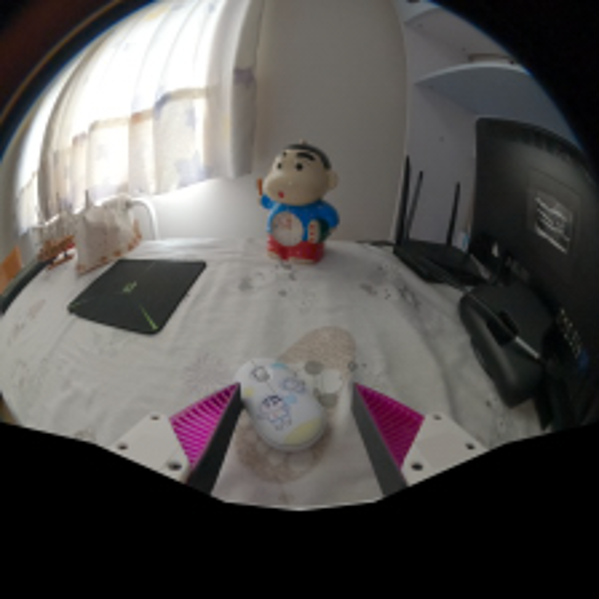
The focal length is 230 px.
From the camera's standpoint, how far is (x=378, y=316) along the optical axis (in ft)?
1.060

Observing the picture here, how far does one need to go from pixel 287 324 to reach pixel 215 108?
68.8cm

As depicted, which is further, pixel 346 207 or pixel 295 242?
pixel 346 207

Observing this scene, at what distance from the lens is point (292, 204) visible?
1.221 feet

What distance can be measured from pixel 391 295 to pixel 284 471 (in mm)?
314

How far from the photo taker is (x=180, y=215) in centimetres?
73.6

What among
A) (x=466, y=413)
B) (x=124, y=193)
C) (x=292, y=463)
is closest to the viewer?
(x=292, y=463)

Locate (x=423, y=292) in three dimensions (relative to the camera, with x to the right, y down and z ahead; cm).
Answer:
(22.9, -1.0, 38.9)

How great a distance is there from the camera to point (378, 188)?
0.669m

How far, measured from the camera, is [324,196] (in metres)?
0.704

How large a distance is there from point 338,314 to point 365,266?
17.1 centimetres

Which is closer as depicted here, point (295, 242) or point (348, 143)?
point (295, 242)

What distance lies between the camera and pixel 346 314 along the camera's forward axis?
32.3 centimetres

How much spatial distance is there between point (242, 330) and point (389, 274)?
0.299 metres

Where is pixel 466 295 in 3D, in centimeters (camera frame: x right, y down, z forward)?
(26.8, -0.5, 30.6)

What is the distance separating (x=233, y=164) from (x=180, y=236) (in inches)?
14.82

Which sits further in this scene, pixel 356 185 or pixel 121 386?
pixel 356 185

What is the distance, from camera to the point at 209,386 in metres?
0.214

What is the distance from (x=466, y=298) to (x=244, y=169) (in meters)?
0.620

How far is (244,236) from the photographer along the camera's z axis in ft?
2.581

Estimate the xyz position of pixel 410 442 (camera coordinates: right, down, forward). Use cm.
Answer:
(4.8, 6.2, 7.8)

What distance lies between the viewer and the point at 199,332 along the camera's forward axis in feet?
0.899

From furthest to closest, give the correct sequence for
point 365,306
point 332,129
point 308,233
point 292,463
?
1. point 332,129
2. point 308,233
3. point 365,306
4. point 292,463
